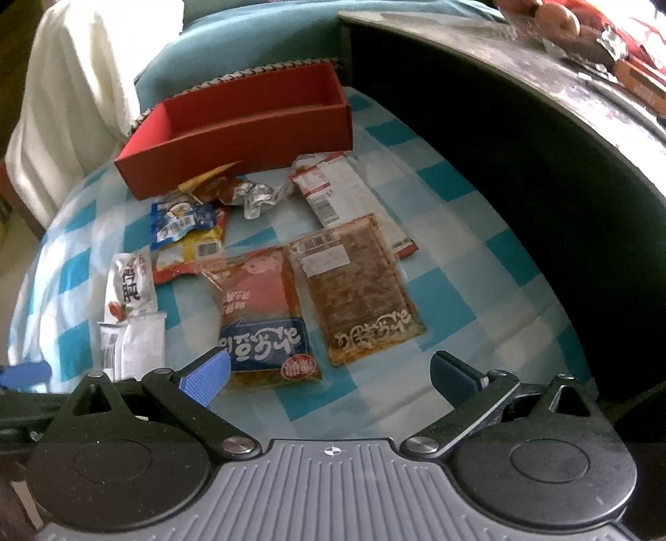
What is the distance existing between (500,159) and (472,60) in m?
0.10

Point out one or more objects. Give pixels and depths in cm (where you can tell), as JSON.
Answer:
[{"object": "empty red box", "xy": [237, 133], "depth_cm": 29.3}, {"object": "brown transparent packet", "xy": [358, 287]}, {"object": "red-and-blue packet", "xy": [262, 316], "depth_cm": 22.1}]

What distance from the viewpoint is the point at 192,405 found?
6.9 centimetres

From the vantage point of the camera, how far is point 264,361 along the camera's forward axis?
0.21 meters

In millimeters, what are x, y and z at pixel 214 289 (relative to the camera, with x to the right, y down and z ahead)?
(-95, 6, 239)

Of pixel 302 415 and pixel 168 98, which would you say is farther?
pixel 168 98

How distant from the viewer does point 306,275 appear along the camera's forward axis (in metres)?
0.24

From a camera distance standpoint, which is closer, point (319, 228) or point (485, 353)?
point (485, 353)

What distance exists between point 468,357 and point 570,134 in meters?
0.18

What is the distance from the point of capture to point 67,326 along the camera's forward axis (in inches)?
9.57

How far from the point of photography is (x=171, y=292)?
25.8cm

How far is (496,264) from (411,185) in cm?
12.1

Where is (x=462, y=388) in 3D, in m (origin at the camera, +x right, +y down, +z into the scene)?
(0.046, 0.038, 0.099)

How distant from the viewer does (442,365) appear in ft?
0.39

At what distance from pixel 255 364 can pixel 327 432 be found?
0.228 feet

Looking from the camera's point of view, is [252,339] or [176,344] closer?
[252,339]

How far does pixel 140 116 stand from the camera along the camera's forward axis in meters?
0.38

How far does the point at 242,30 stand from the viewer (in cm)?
36.1
